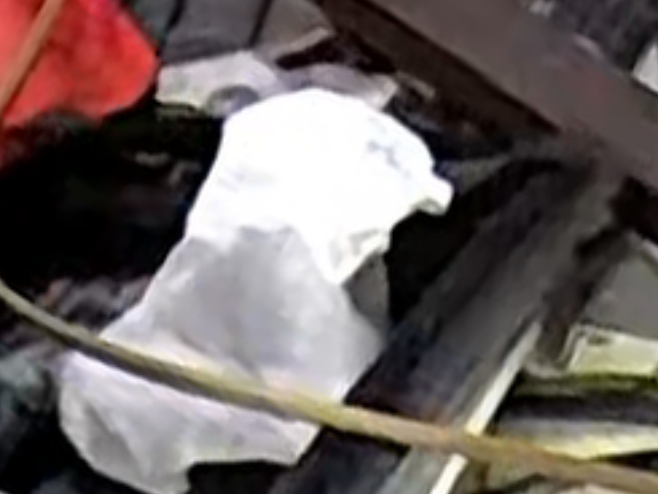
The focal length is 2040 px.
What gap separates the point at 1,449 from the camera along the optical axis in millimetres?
516

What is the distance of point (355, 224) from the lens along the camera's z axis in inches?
19.91

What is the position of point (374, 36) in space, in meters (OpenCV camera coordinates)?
(0.014, -0.063, 0.603)

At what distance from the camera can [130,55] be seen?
654 millimetres

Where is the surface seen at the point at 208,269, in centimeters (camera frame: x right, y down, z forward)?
(-3.0, 0.6, 50.7)

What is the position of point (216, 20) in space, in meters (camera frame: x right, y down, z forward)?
(-0.040, -0.081, 0.725)

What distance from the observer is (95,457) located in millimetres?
505

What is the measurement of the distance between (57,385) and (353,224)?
0.086 m

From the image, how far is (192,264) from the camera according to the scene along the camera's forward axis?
510 mm

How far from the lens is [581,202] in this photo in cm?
51.7

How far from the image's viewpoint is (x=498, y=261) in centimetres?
54.0

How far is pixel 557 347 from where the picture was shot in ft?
1.870

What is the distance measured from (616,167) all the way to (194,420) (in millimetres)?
122

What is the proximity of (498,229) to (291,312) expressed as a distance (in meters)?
0.067

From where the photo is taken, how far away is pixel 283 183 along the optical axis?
536 millimetres
